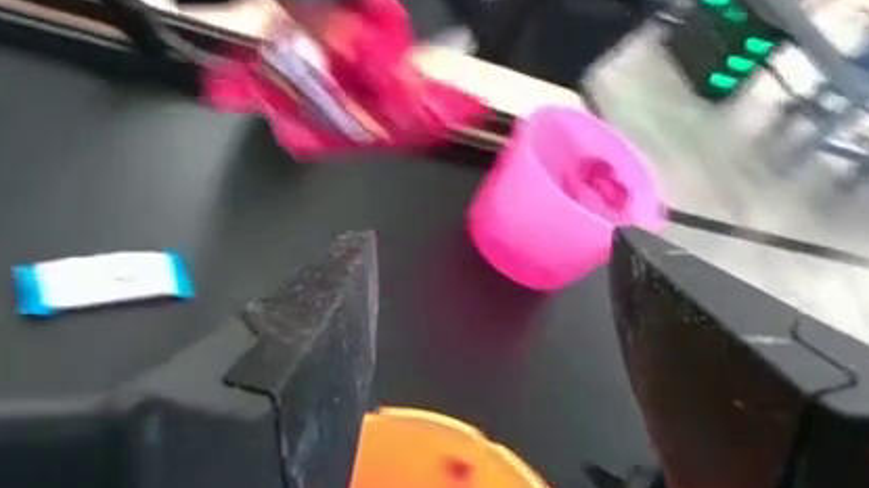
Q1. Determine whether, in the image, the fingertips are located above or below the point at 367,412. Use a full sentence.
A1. In the image, the fingertips are above the point at 367,412.

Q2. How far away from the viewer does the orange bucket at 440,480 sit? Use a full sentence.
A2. The distance from the camera to the orange bucket at 440,480 is 13.4 in.

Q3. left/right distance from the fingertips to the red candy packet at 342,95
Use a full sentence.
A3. To be in line with the red candy packet at 342,95, the fingertips should slide 1.3 in to the left.

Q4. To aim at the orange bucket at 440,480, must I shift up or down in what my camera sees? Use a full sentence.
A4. For the jaws to point directly at the orange bucket at 440,480, the camera frame direction is down.

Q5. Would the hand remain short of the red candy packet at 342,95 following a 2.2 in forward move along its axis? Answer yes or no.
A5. Yes.

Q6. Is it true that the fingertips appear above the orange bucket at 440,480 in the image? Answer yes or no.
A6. Yes.

